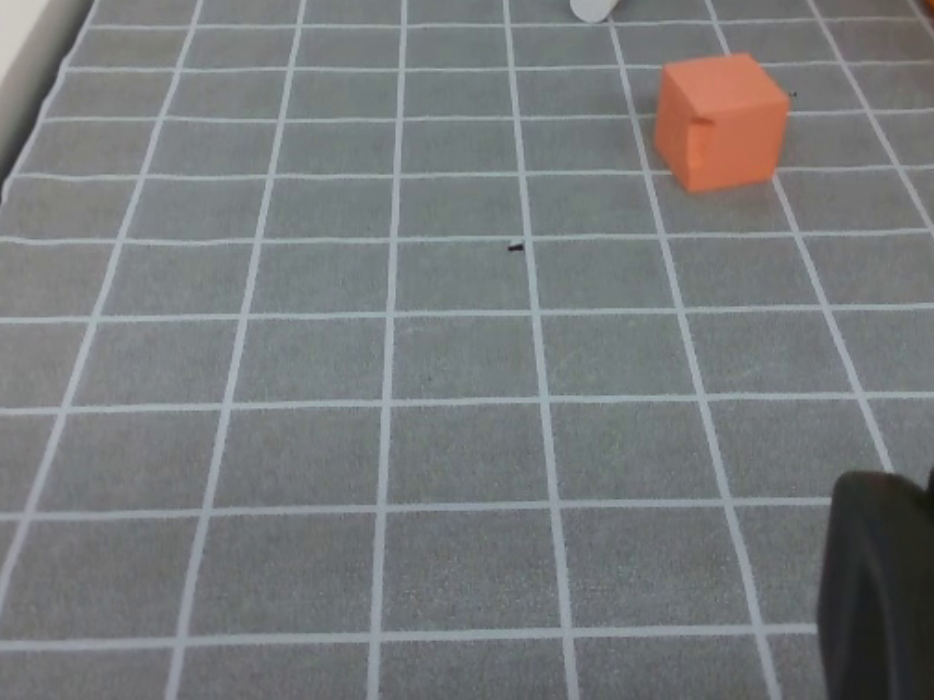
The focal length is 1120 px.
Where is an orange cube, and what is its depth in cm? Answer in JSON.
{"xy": [723, 121], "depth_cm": 41.0}
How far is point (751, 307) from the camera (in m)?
0.38
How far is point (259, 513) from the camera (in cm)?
31.6
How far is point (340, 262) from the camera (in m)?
0.40
